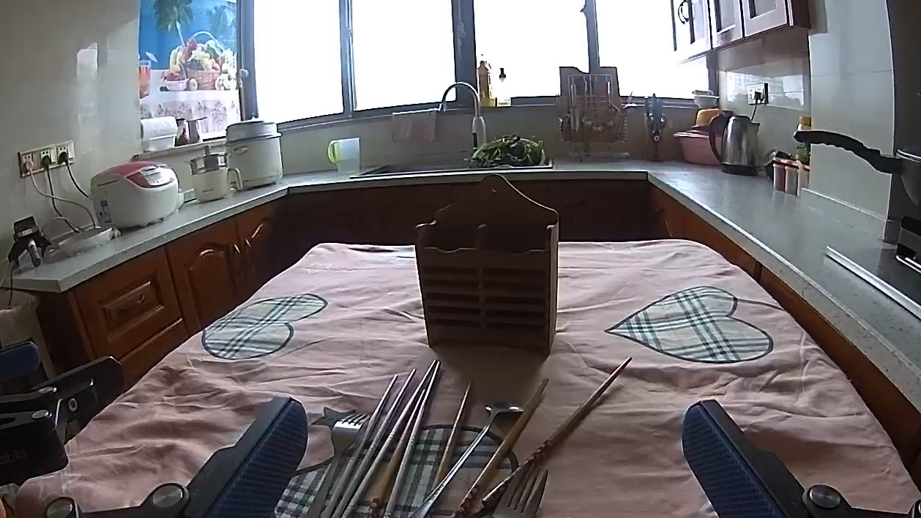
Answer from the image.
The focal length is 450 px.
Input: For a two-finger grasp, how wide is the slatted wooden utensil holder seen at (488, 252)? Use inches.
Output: 5.9 in
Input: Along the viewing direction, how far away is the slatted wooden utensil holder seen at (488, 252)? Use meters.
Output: Depth: 0.465 m.
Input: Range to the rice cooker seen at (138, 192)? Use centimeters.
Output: The depth is 109.9 cm.
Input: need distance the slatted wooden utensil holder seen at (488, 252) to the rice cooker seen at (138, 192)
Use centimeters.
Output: That's roughly 131.0 cm.
